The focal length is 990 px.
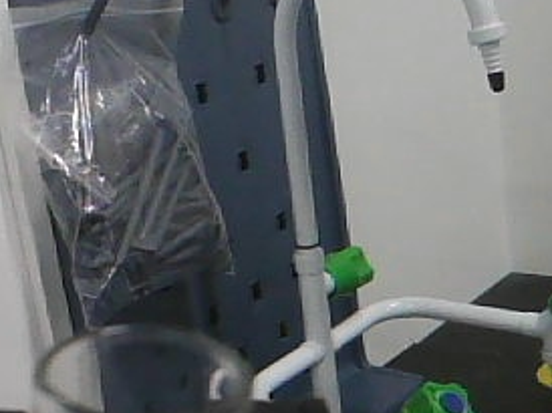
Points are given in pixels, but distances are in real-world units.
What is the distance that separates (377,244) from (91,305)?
524 mm

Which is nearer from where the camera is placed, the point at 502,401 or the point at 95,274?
the point at 95,274

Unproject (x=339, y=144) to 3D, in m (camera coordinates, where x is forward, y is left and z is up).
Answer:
(1.172, -0.071, 0.072)

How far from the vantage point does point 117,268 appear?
81.2cm

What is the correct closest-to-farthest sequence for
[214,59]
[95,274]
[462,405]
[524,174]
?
1. [462,405]
2. [95,274]
3. [214,59]
4. [524,174]

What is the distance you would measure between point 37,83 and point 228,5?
253 millimetres

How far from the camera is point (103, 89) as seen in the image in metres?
0.850

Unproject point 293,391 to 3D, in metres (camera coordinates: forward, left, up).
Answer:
(0.949, -0.016, -0.175)

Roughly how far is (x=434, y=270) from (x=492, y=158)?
20.3 cm

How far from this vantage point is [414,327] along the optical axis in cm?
136.0

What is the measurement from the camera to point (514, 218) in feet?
4.894

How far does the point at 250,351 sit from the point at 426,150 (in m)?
0.402

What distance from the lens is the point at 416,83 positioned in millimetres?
1289

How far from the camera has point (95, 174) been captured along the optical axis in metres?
0.820

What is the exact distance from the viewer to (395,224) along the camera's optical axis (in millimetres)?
1277

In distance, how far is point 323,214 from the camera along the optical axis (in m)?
1.129

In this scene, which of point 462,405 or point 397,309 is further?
point 397,309

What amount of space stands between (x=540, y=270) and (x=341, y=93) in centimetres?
49.2

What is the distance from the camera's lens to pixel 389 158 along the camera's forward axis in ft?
4.116

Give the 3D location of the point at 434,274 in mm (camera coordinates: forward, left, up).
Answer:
(1358, -204, -90)

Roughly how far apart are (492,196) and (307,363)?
2.095 feet

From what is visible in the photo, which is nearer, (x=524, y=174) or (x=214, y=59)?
(x=214, y=59)

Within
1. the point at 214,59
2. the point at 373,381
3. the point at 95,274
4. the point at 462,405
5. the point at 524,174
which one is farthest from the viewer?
the point at 524,174
